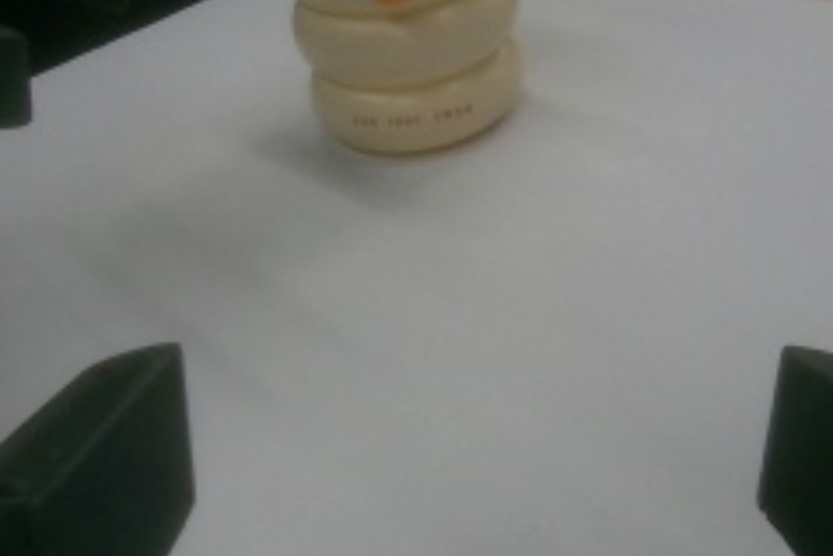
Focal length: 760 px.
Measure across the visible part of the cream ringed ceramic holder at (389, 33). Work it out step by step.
Physical size ≈ 9.2 cm
Edge pixels: (295, 33), (509, 33)
Size in the image = 509 - 295 = 214 px
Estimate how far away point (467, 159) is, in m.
0.342
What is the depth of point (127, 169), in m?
0.385
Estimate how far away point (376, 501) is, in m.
0.221
